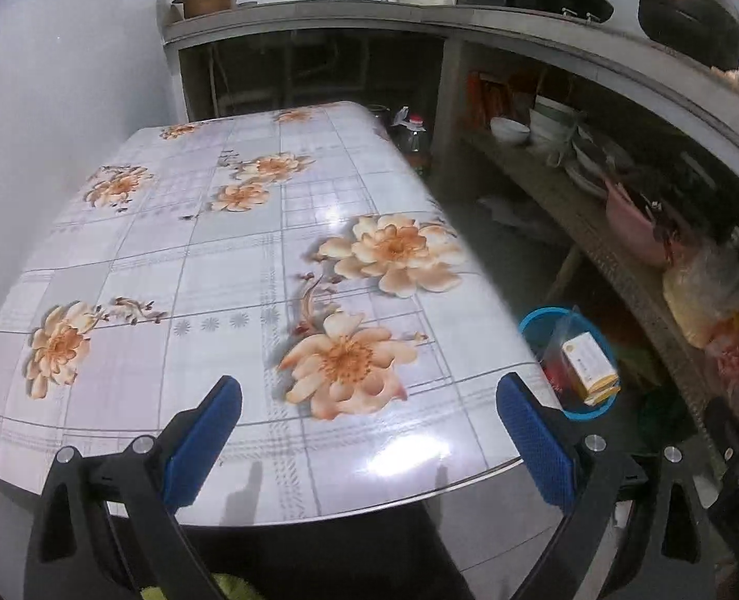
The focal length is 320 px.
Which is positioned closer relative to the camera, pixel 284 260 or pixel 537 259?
pixel 284 260

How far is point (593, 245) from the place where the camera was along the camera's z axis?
0.548 metres

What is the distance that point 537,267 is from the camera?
984mm

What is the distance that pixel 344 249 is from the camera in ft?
0.929

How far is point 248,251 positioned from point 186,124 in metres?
0.568

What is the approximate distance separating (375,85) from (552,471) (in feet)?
5.186

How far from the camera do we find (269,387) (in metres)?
0.193

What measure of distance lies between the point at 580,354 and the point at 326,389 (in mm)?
494

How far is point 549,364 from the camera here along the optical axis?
514mm

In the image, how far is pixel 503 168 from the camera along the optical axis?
0.805 metres

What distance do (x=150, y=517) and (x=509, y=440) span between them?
188 millimetres

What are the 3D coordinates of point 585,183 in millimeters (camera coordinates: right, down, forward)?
(548, -290, 632)

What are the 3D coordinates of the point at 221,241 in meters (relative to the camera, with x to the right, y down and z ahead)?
(-0.146, -0.057, 0.288)

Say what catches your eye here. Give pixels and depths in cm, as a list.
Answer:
- flowered tablecloth (243,271): 26.1 cm

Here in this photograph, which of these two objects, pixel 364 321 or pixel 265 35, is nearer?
pixel 364 321

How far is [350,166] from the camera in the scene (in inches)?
15.76

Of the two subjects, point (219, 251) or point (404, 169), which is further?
point (404, 169)

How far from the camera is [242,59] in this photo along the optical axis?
3.657ft
